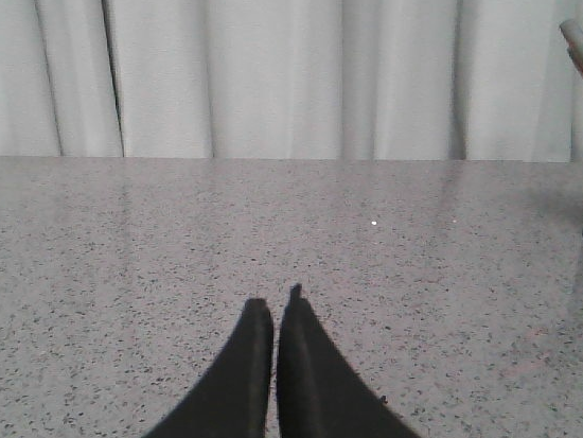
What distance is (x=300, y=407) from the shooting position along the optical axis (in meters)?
0.076

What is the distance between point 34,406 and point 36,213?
0.254 metres

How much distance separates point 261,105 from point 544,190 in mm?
326

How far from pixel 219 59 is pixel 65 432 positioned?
479 mm

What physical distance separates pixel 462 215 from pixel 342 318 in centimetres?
21.2

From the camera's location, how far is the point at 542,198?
52.3 cm

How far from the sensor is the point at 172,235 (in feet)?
1.364

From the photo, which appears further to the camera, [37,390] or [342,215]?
[342,215]

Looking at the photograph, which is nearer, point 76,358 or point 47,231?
point 76,358

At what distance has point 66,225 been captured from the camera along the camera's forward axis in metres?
0.433

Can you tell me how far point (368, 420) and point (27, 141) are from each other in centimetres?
64.0

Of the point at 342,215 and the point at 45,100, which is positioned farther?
the point at 45,100

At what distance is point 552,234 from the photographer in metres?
0.438

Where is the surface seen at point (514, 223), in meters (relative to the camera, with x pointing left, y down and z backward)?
(-0.193, 0.003, -0.461)

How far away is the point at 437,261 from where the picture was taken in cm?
38.7

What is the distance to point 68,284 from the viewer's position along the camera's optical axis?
34.3cm

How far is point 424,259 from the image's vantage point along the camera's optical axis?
38.8cm

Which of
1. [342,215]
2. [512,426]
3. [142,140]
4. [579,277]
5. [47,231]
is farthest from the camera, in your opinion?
[142,140]

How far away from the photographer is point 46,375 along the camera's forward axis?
10.27 inches

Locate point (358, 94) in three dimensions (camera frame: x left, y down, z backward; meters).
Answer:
(-0.083, -0.153, -0.638)

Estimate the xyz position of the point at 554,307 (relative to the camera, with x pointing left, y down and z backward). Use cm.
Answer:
(-16.1, 5.3, -33.2)

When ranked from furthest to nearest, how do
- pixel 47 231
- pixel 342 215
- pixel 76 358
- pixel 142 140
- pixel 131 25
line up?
1. pixel 142 140
2. pixel 131 25
3. pixel 342 215
4. pixel 47 231
5. pixel 76 358

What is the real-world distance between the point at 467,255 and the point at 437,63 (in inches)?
12.22
